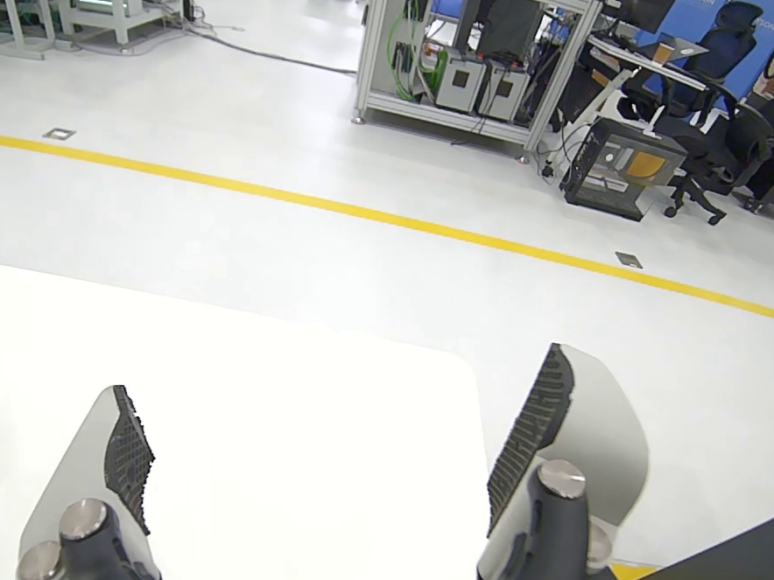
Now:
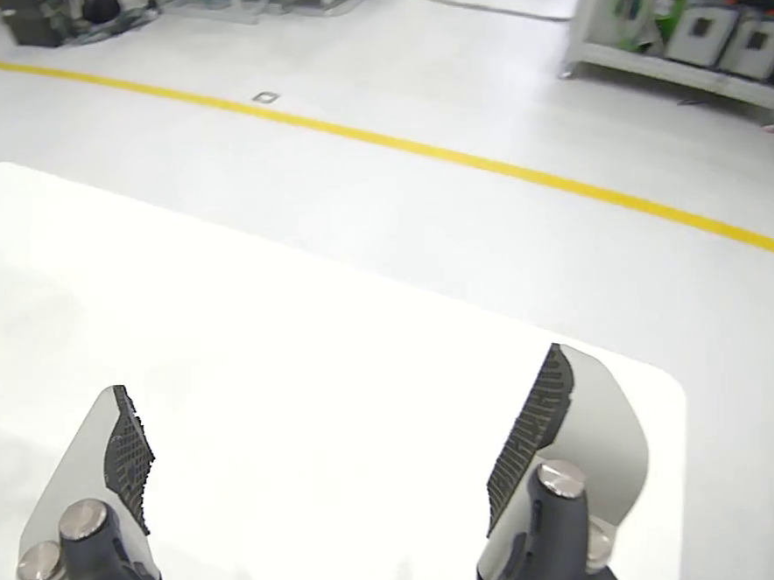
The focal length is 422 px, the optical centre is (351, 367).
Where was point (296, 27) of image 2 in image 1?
[89, 65]
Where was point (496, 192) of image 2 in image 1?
[311, 223]
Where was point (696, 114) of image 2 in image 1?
[467, 151]
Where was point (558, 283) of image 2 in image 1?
[376, 298]
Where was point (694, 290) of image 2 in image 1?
[485, 292]
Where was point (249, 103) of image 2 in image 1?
[42, 140]
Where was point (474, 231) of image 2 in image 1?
[294, 259]
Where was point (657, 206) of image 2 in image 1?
[447, 227]
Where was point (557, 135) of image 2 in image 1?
[358, 170]
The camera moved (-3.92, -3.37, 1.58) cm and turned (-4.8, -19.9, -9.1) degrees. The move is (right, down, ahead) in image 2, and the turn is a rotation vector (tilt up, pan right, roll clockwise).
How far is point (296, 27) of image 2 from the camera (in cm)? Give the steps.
Match in image 1: (89, 65)
Lens distortion: too large to triangulate
Depth by eye ≈ 291.1 cm
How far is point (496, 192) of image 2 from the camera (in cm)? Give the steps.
Match in image 1: (311, 223)
Lens distortion: small
With the camera's turn undone = (311, 223) rotated by (4.8, 19.9, 9.1) degrees = (489, 183)
Shift in y = 183 - 192 = -9 px, too small to triangulate
Depth by eye ≈ 165.8 cm
